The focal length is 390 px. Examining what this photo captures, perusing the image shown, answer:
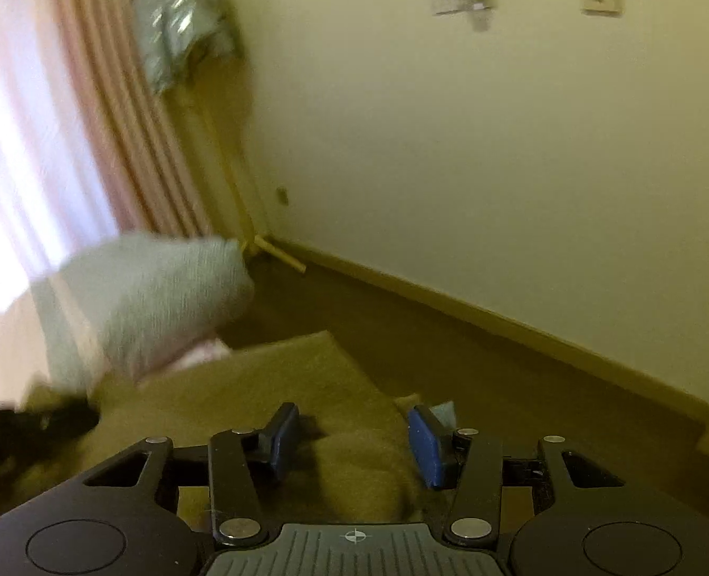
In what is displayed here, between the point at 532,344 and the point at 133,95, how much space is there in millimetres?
1775

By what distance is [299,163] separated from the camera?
5.141 ft

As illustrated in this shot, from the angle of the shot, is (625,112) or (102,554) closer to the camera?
(102,554)

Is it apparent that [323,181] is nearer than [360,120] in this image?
No

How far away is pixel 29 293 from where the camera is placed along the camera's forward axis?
805 millimetres

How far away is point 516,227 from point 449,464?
3.439 ft

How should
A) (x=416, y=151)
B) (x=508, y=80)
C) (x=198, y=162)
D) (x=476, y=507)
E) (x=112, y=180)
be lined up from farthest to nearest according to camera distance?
1. (x=198, y=162)
2. (x=112, y=180)
3. (x=416, y=151)
4. (x=508, y=80)
5. (x=476, y=507)

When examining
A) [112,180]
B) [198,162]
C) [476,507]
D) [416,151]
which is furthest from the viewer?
[198,162]

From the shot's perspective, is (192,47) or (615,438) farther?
(192,47)

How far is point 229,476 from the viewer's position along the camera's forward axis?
71 mm

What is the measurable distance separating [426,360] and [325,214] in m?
0.756

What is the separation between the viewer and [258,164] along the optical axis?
1.783m

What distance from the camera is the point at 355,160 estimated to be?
1.336 metres

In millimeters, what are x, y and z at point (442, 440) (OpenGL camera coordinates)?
(23, -39, -96)

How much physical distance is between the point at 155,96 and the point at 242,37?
43.0 cm

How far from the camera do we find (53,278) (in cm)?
82.3

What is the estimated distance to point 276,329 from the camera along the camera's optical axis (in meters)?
1.532

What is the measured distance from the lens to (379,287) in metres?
1.607

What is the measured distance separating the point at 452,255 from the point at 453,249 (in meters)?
0.026

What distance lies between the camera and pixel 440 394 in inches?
44.04

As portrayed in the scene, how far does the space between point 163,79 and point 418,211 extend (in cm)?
108.4

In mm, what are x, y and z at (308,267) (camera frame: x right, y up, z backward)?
(-218, 97, -1866)

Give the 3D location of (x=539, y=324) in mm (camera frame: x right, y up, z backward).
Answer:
(571, -103, -1127)
